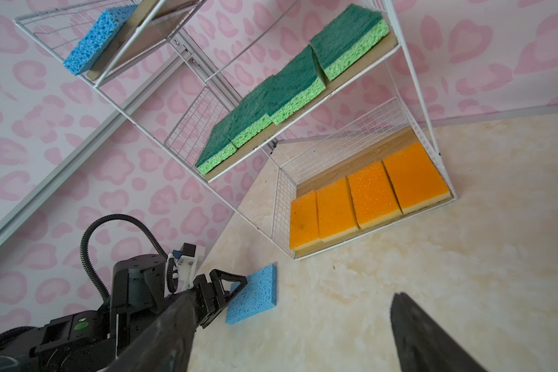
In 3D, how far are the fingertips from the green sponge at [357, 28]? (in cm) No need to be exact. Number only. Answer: 24
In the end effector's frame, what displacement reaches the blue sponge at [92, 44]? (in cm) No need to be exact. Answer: left: 19 / up: 9 / forward: 19
